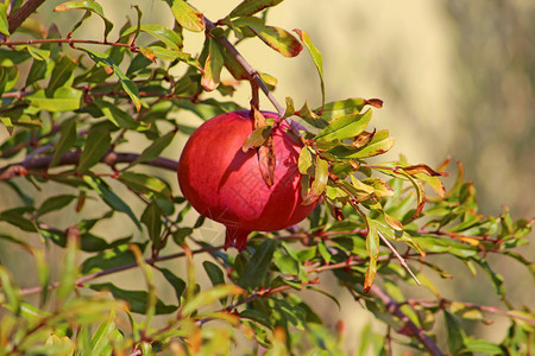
(1) I'm about to grab the pomegranate. How wide is it? Report lengths in centimetres. A rough figure will do. Tell me briefly.
Solution: The true width of the pomegranate is 8cm.
(2) longest dimension the green leaf located at 134,299
Report lengths in centimetres. A rough figure will do. Tell me briefly.
Solution: The longest measurement of the green leaf located at 134,299 is around 6cm.
(3) What depth would a depth sensor at the camera report for the pomegranate? Report lengths in centimetres. A rough figure will do. Tell me briefly.
Solution: In camera coordinates, the pomegranate has a depth of 58cm.
